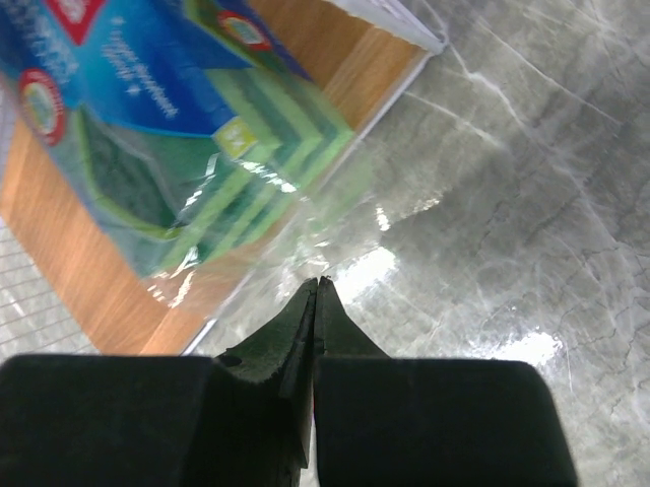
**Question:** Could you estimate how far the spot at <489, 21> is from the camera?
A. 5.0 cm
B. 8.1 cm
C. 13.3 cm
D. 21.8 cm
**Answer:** C.

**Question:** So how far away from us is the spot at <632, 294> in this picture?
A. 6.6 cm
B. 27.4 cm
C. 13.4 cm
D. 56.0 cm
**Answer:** C.

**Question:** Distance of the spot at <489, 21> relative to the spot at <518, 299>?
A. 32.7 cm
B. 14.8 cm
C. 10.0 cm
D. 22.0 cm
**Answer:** C.

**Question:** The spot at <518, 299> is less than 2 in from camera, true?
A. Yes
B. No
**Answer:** B.

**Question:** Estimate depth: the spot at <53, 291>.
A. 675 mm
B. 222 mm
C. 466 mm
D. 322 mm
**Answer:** D.

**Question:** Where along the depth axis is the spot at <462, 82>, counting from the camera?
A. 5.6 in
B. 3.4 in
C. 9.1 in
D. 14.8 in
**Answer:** A.

